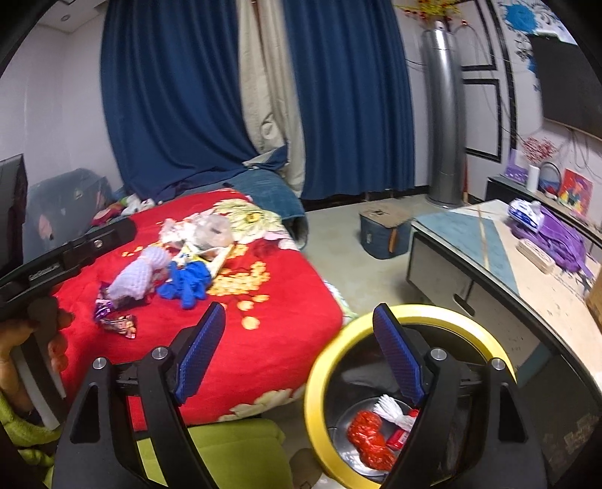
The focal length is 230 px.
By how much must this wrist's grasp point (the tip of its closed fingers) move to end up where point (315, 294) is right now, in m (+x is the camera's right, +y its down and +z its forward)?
(0.018, 0.020, 0.140)

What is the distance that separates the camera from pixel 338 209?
6.620 feet

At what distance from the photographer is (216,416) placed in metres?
0.19

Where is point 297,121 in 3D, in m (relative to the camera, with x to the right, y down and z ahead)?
(-0.013, -1.003, 1.647)

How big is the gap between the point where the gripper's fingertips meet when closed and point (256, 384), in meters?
0.14

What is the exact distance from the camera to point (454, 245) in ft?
1.92

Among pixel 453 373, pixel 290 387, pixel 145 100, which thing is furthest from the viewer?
pixel 145 100

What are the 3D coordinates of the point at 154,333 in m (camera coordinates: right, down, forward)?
(-0.169, 0.101, 0.218)

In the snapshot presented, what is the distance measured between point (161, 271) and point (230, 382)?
8.50 inches

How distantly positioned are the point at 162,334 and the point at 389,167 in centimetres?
220.6

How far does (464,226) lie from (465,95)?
184.1 cm

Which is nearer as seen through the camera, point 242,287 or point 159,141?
point 242,287

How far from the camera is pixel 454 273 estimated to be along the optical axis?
58.9 centimetres

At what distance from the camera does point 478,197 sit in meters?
1.77

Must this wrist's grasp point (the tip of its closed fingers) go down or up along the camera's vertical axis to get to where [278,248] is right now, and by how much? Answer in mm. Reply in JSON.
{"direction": "up", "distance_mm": 34}

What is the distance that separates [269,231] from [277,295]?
0.16 metres

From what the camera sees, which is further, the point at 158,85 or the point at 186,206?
the point at 158,85

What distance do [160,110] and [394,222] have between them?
181.1 centimetres

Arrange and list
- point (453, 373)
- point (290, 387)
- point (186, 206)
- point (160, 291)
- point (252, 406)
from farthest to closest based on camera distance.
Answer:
point (186, 206) → point (160, 291) → point (290, 387) → point (252, 406) → point (453, 373)

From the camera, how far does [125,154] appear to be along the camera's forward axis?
49.46 inches

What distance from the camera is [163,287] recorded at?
27.7 centimetres

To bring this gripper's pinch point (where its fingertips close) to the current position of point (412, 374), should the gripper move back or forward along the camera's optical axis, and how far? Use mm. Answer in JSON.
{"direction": "back", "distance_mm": 62}

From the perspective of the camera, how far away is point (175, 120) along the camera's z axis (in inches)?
54.06

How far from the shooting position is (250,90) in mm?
1361

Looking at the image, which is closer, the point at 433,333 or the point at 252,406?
the point at 252,406

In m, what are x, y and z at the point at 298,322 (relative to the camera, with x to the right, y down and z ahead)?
(-0.001, 0.081, 0.238)

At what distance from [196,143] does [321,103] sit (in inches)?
41.03
